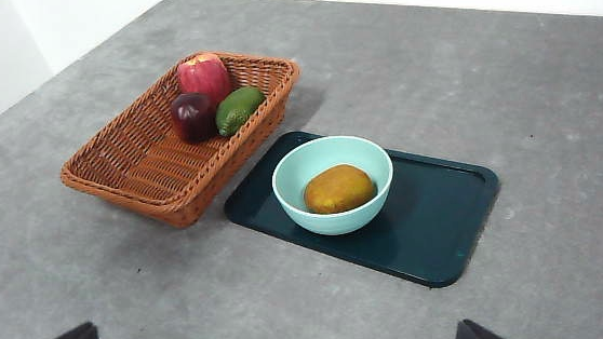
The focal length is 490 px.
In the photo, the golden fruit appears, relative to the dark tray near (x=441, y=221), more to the left.
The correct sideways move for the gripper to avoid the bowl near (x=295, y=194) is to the left.
